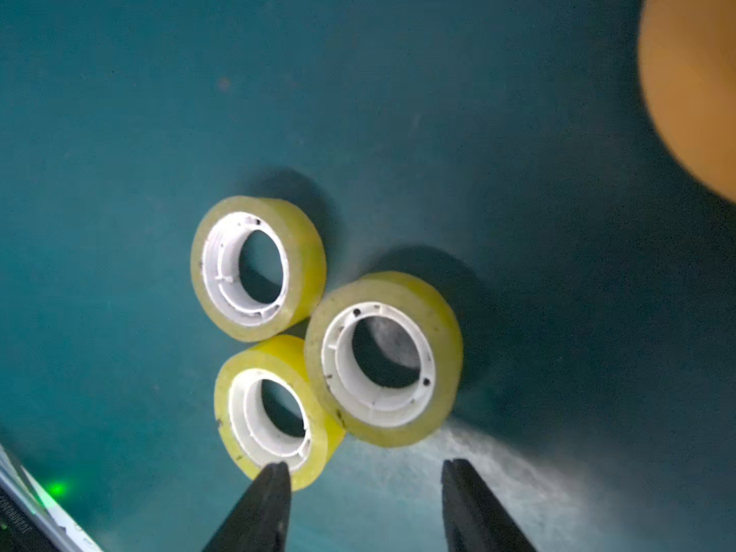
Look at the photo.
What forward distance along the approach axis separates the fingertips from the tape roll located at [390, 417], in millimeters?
Estimated 16 mm.
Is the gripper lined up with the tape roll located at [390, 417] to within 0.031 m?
Yep
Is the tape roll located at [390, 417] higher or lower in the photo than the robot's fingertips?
The tape roll located at [390, 417] is higher in the photo.
